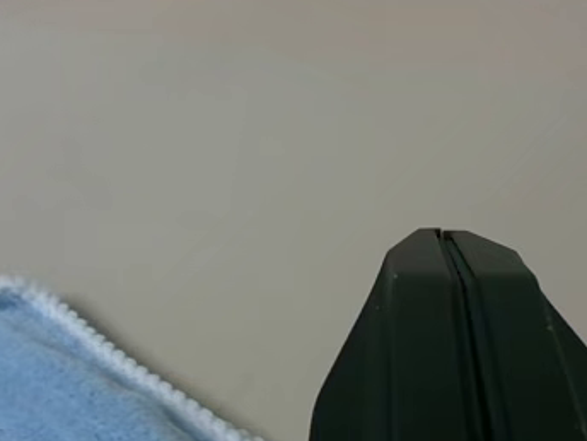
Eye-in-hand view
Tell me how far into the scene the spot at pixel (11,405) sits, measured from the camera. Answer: 23.5 centimeters from the camera.
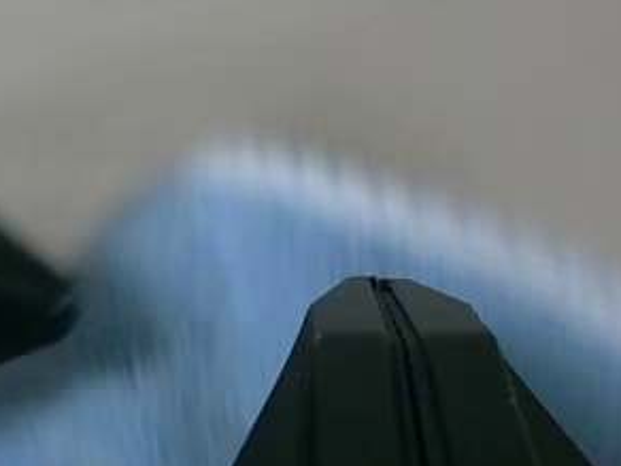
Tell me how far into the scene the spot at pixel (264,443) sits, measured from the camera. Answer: 6.9 centimeters from the camera.
